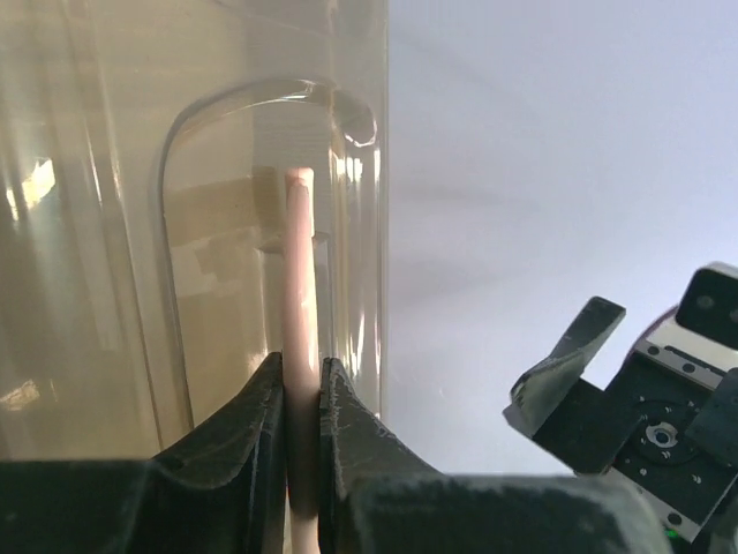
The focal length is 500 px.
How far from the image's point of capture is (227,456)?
2.90 inches

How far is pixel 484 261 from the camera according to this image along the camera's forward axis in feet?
2.036

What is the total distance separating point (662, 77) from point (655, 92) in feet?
0.046

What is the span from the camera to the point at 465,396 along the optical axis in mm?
690

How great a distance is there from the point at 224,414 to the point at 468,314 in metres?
0.578

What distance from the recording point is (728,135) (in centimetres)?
49.8

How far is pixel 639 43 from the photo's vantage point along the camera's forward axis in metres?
0.499

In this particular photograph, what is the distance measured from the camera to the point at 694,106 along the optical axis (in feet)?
1.640

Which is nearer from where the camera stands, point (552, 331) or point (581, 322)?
point (581, 322)

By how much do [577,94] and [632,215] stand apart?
0.465 ft

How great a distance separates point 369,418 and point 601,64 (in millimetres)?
538

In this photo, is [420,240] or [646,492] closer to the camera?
[646,492]

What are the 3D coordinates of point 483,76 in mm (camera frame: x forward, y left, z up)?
(556, -125, 221)

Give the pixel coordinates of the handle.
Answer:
(299, 266)

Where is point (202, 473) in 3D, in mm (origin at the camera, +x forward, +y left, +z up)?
(65, 23, -27)

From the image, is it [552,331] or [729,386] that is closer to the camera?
[729,386]

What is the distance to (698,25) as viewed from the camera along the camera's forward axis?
48.0 cm

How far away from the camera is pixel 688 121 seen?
0.505 meters
